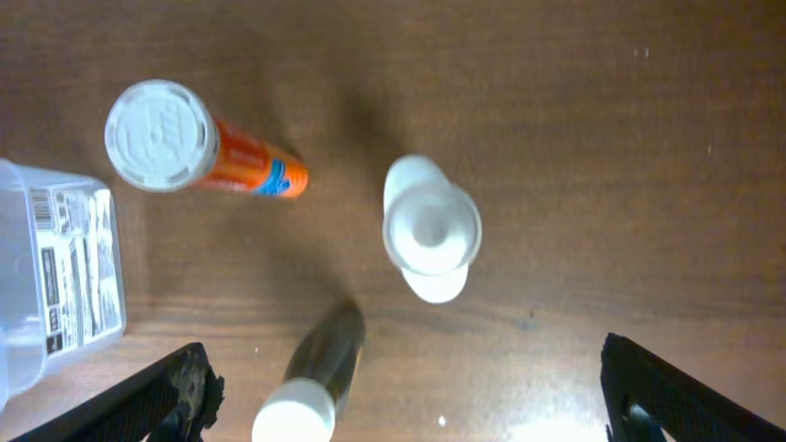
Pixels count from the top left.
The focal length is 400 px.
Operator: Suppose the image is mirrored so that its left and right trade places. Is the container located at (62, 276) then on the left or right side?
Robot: Right.
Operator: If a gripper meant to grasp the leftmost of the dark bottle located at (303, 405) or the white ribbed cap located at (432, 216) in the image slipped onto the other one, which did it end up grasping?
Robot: The white ribbed cap.
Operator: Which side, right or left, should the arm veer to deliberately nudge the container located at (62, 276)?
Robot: Left.
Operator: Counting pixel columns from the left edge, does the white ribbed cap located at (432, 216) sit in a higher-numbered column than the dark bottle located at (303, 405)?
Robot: Yes.
